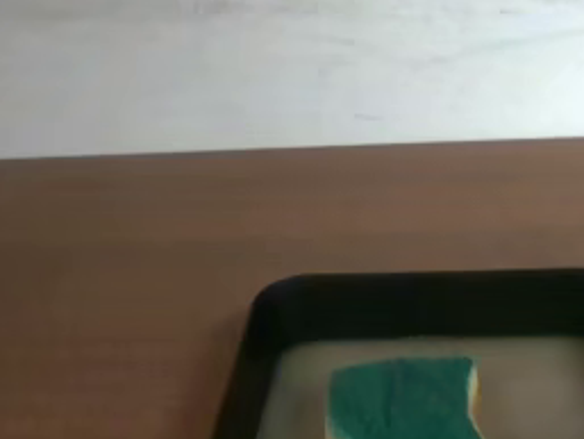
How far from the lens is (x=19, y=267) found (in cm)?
51.3

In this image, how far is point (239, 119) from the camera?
636mm

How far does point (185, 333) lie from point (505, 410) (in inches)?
7.27

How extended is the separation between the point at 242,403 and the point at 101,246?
0.225 metres

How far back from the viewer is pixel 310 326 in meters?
0.384

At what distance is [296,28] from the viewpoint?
593mm

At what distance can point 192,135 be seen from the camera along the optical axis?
649mm

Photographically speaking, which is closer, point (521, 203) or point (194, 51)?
point (521, 203)

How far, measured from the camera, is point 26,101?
2.157ft

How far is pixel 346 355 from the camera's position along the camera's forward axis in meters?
0.377

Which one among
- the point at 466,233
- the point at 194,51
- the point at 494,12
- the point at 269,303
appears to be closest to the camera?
the point at 269,303

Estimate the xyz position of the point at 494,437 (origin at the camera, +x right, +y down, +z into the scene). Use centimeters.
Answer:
(9.0, 9.7, 31.6)

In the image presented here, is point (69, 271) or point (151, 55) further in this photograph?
point (151, 55)

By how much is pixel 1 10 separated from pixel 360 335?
42.1 cm

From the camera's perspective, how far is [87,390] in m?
0.390

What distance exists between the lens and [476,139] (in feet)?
2.009

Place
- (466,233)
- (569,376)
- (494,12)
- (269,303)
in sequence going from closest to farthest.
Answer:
(569,376) < (269,303) < (466,233) < (494,12)

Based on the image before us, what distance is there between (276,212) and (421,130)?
160mm

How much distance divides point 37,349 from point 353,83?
0.319m

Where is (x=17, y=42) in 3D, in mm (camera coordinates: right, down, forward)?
(-218, -142, 634)

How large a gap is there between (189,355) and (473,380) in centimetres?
16.2

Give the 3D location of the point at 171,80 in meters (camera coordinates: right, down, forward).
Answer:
(-0.096, -0.113, 0.630)

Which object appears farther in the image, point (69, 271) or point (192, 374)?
point (69, 271)
